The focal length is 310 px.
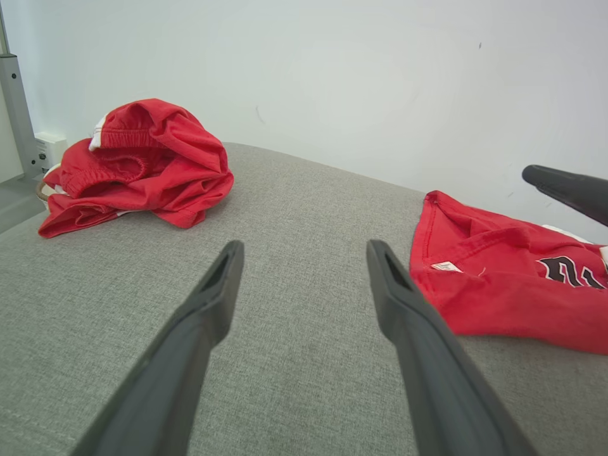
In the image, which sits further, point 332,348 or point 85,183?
point 85,183

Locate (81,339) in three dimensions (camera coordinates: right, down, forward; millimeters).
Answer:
(-147, 74, 200)

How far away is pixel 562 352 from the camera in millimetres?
246

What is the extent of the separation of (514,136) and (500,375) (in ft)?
1.725

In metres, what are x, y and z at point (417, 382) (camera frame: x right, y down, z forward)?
(0.024, 0.033, 0.067)

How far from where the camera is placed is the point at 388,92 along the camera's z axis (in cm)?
59.4

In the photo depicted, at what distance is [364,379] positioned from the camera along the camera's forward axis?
8.12 inches

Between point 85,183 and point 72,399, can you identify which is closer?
point 72,399

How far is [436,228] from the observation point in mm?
353

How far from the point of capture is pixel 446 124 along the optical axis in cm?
59.9

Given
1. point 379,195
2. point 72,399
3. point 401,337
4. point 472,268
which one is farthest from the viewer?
point 379,195

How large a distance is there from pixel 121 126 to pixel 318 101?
1.457ft

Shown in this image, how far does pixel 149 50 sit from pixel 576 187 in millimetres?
782

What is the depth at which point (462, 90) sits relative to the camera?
0.567m

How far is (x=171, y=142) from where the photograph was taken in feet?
0.896

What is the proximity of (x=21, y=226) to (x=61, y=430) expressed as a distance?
0.216 metres

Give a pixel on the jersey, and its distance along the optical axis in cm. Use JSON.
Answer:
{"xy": [517, 297], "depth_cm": 25.4}

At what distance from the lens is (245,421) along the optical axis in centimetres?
18.0
